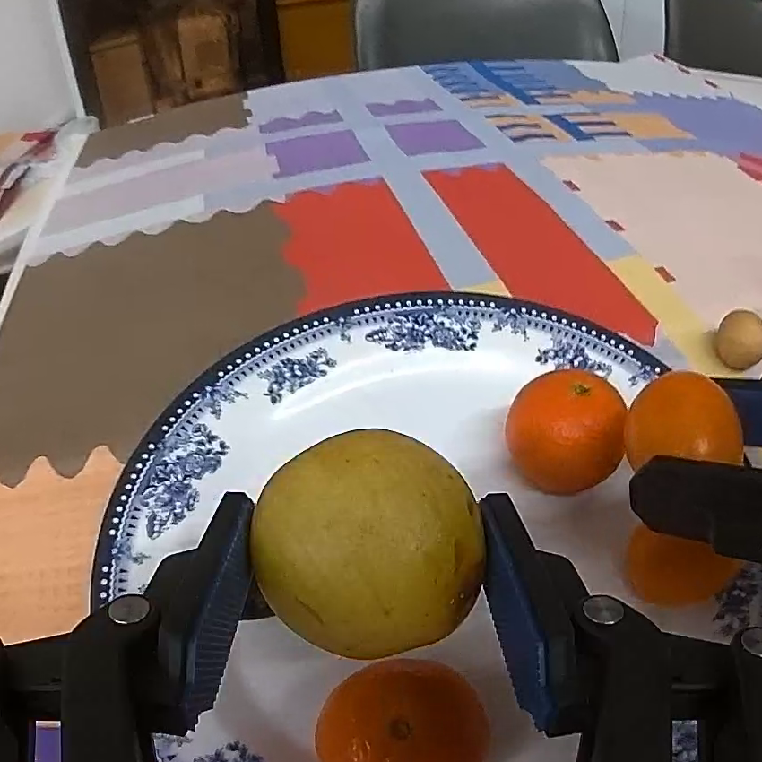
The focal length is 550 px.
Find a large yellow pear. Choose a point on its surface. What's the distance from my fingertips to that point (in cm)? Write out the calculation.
Where the fingertips would meet: at (363, 509), depth ≈ 13.1 cm
Large yellow pear: at (368, 542), depth ≈ 9.2 cm
Ahead = object depth − fingertip depth = 9.2 − 13.1 = -3.9 cm
Right of the fingertips ≈ 0.1 cm
Down from the fingertips ≈ -0.4 cm
Total distance = √(ahead² + right² + down²) = √((-3.9)² + 0.1² + (-0.4)²) = 3.9 cm
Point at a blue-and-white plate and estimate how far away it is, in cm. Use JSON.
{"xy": [433, 368], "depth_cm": 20.9}
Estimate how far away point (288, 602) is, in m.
0.095
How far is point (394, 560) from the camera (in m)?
0.091
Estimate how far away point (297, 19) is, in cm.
97.1
